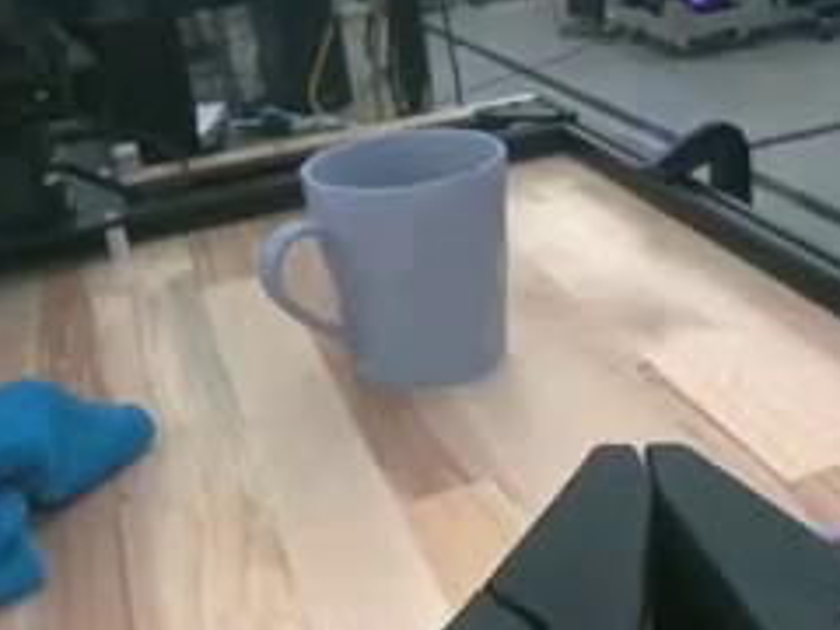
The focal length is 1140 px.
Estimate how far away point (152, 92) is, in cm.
108.7
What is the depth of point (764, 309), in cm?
54.8
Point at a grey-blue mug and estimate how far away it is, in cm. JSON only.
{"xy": [404, 225], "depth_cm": 46.5}
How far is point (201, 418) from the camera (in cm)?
50.2
